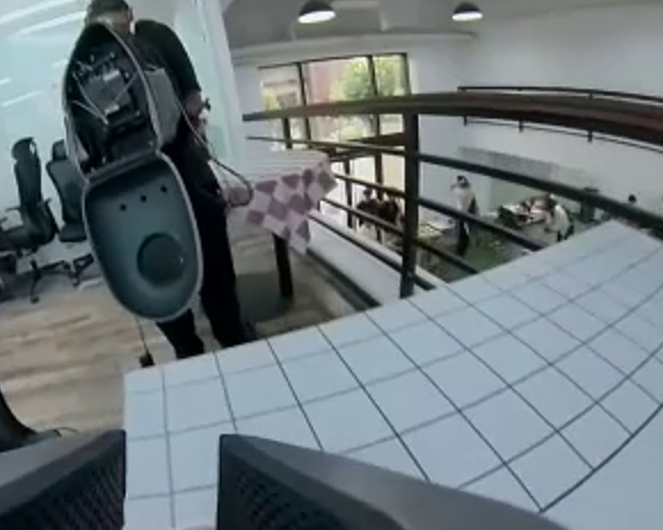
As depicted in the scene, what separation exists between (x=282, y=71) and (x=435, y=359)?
6540 mm

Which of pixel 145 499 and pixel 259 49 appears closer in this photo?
pixel 145 499

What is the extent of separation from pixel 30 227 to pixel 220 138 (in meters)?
1.88

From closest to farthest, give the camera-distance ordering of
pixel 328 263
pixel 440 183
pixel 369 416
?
pixel 369 416 < pixel 328 263 < pixel 440 183

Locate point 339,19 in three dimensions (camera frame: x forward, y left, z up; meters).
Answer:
(5.099, -0.402, 3.784)

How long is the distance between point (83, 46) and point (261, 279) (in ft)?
5.52

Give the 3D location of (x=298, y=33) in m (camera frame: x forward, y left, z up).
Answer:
(5.217, 0.266, 3.715)

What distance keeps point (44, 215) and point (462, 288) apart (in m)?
2.86

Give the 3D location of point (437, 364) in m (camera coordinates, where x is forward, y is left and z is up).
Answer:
(0.404, -0.121, -0.107)

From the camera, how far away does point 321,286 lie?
2110mm

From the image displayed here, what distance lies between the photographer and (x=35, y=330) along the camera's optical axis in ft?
5.55

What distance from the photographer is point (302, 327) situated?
1.76 metres

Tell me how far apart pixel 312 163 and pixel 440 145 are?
7277 millimetres

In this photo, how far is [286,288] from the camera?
201.1 cm

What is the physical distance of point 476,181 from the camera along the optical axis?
26.057 feet

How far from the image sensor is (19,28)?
178.0cm

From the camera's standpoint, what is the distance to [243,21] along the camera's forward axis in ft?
14.91

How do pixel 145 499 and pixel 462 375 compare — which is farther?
pixel 462 375

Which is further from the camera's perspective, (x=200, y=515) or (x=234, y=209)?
(x=234, y=209)

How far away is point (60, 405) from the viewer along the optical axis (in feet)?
3.88

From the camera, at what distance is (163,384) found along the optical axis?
0.37 m

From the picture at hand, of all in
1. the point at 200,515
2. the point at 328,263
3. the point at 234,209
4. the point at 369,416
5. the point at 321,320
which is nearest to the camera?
the point at 200,515

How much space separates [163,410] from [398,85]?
7.95 metres
